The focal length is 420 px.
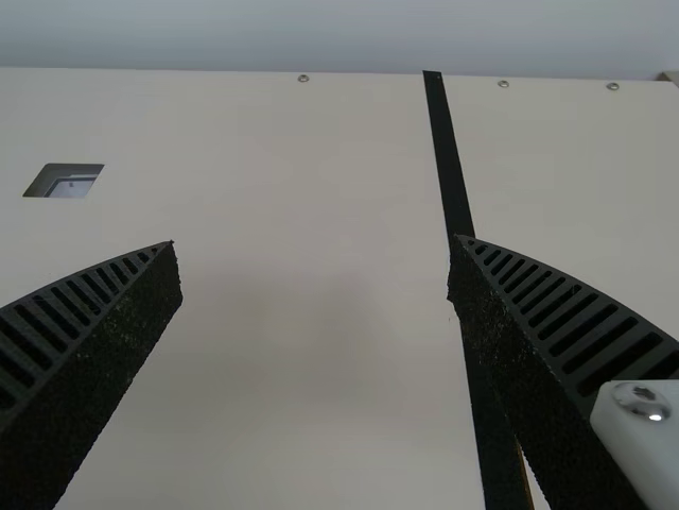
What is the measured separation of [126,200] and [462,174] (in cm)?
33.3

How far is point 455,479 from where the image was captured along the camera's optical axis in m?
0.252

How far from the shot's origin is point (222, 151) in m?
0.449

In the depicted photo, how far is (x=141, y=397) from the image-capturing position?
28.4 centimetres

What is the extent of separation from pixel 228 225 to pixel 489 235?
0.238m

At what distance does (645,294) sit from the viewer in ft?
1.106

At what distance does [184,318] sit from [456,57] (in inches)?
19.60

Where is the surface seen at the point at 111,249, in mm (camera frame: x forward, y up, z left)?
(364, 5, 201)

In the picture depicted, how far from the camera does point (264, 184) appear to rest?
416 mm

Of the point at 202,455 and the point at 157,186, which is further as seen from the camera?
the point at 157,186

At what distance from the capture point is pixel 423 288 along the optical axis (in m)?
0.340

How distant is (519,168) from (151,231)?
370mm

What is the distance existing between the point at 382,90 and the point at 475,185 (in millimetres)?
191

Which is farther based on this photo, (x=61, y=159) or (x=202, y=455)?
(x=61, y=159)

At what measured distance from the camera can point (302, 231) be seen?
0.378 m

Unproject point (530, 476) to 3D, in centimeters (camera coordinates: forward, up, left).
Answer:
(25.3, -13.6, -11.7)

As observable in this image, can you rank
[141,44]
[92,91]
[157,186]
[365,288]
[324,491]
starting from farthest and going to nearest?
[141,44], [92,91], [157,186], [365,288], [324,491]

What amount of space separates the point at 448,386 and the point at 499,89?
401 millimetres

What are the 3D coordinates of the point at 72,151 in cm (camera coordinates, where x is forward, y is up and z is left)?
(44.7, 11.2, 29.0)

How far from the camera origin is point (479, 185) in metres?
0.417

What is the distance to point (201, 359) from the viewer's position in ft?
0.988

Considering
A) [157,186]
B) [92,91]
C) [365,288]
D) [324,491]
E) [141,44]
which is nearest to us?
[324,491]
